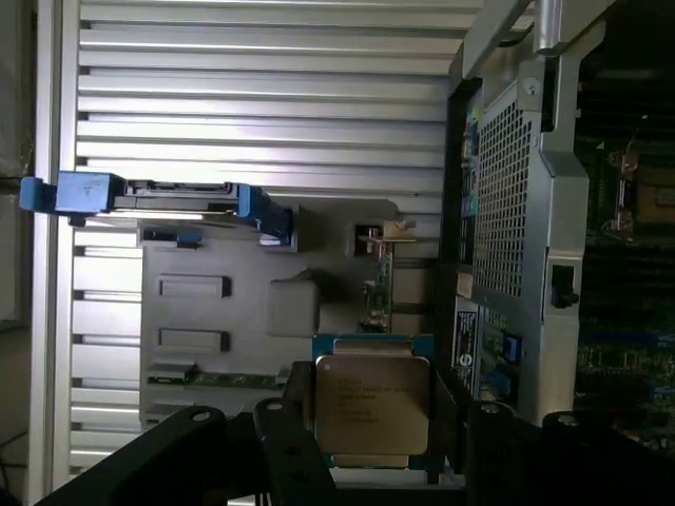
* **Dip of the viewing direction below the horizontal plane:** 86 deg
